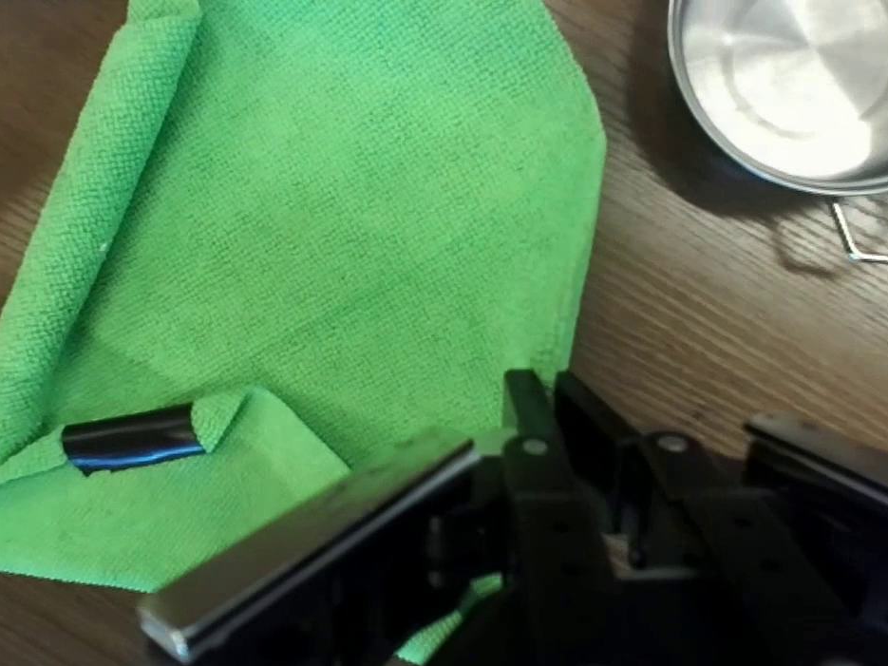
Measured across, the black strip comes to 17mm.
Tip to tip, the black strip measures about 44mm.
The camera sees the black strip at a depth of 231mm.
